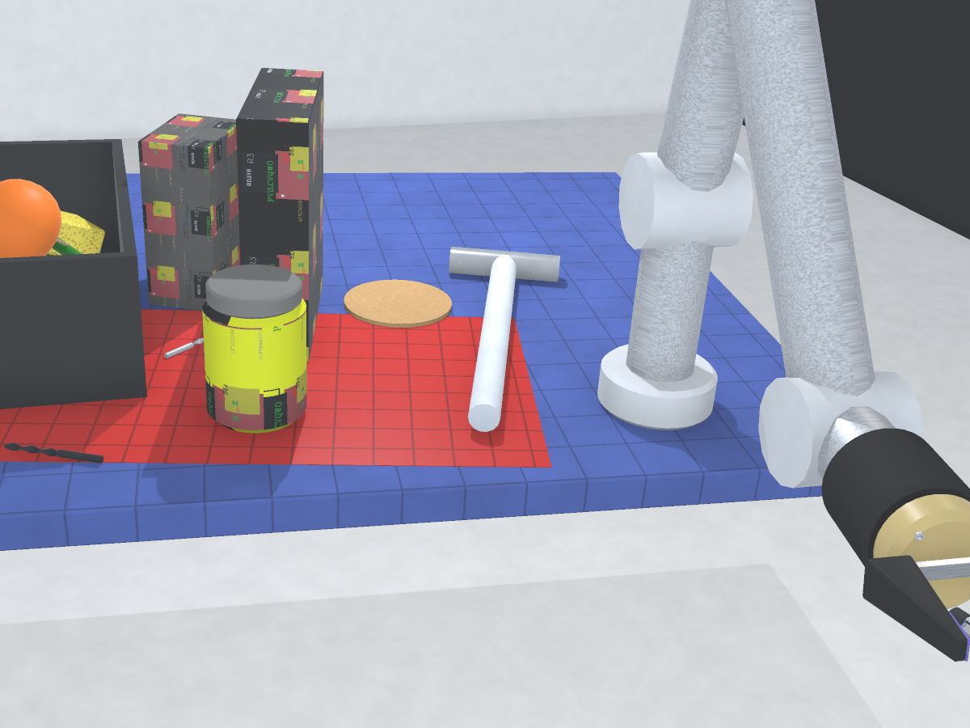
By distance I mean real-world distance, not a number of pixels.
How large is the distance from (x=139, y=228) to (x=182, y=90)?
318.7 cm

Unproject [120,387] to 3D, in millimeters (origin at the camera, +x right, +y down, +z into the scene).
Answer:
(-286, 19, 937)

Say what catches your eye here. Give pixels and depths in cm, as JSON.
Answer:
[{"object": "box", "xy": [188, 207], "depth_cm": 105.1}, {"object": "jar", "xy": [255, 348], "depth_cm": 87.1}]

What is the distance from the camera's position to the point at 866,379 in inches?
30.34

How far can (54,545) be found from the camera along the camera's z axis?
81.3 centimetres

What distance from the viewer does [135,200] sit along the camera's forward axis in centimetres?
134.5

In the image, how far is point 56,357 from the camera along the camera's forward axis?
2.988ft

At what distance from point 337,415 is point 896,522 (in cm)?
45.2

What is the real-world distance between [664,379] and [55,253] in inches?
21.11

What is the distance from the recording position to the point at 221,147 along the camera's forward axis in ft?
3.475

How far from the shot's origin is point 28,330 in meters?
0.895

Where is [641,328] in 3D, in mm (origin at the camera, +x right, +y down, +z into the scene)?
(123, -28, 946)

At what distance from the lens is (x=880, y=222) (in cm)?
399.1

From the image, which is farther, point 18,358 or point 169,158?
point 169,158

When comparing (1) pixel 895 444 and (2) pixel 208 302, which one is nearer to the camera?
(1) pixel 895 444

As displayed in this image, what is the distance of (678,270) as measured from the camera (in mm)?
912

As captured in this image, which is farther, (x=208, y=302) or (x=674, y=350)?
(x=674, y=350)

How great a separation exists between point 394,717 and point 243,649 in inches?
11.18
